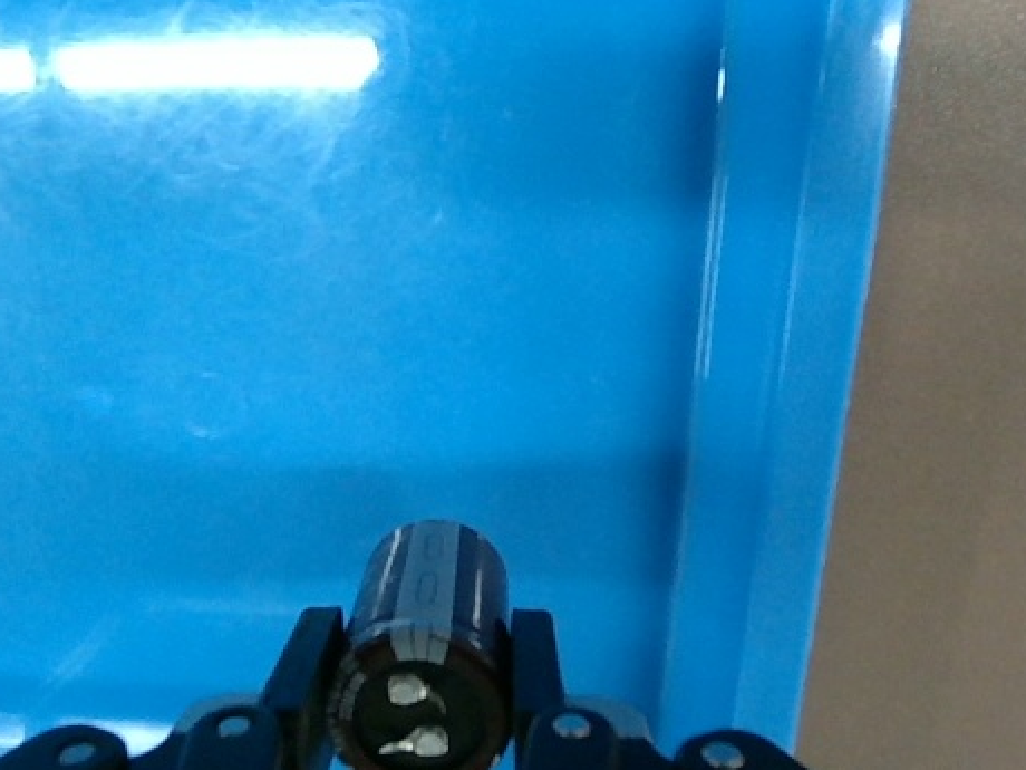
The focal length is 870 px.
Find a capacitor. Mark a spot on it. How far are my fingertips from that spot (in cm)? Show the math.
Where the fingertips would meet: at (423, 691), depth ≈ 16.4 cm
Capacitor: at (418, 710), depth ≈ 13.7 cm
Ahead = object depth - fingertip depth = 13.7 - 16.4 = -2.7 cm
Right of the fingertips ≈ 0.1 cm
Down from the fingertips ≈ -0.7 cm
Total distance = √(ahead² + right² + down²) = √((-2.7)² + 0.1² + (-0.7)²) = 2.8 cm
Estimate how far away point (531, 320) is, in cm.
19.8
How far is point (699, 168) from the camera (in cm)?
18.6
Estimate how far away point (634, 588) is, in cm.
21.7
